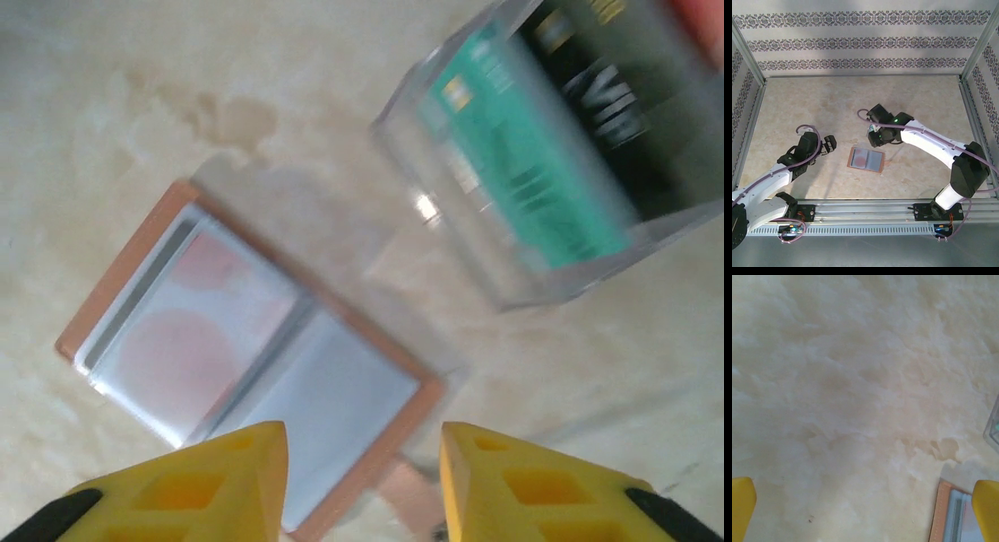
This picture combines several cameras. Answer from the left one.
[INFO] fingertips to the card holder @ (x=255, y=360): 0.121 metres
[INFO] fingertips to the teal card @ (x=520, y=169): 0.124 metres
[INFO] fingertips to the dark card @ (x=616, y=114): 0.141 metres
